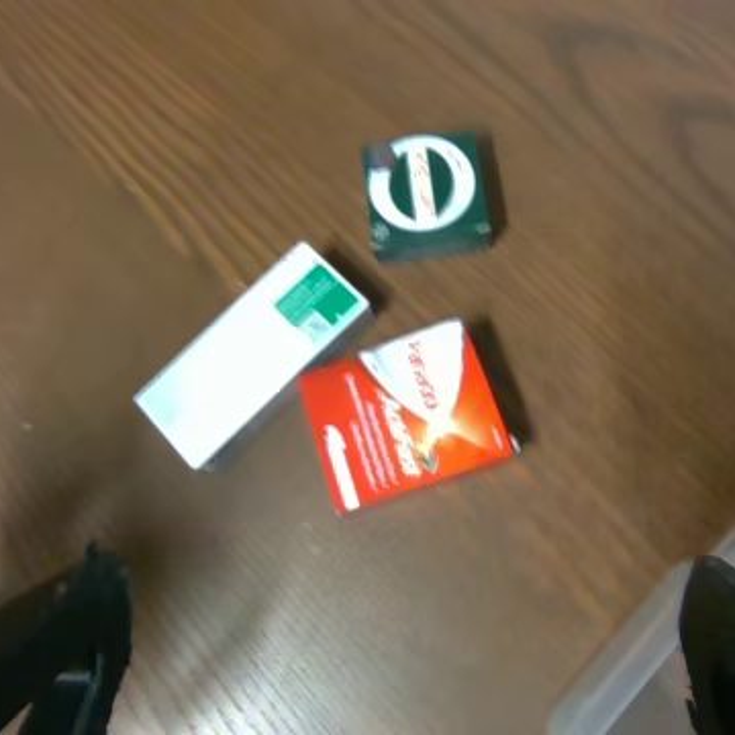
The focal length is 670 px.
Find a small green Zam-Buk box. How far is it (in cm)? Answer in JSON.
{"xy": [425, 194], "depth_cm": 34.7}
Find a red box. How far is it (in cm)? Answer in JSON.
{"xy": [407, 427], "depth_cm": 31.1}
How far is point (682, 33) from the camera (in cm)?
38.5
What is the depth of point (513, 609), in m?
0.312
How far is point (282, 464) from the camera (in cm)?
34.2
